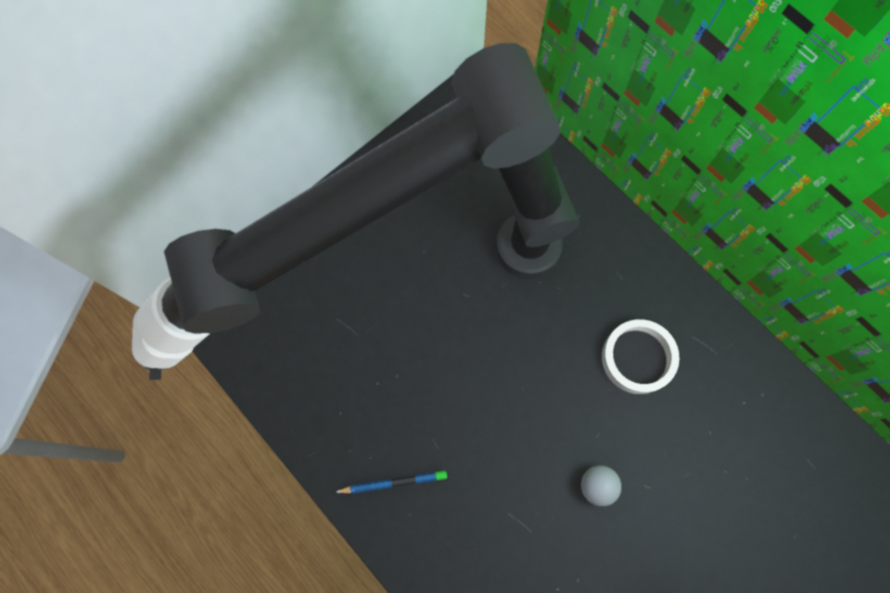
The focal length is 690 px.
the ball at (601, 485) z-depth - 823 millimeters
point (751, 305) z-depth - 1263 millimeters
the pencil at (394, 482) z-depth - 864 millimeters
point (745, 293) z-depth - 1249 millimeters
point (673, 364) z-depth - 884 millimeters
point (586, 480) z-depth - 836 millimeters
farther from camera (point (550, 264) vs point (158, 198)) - point (550, 264)
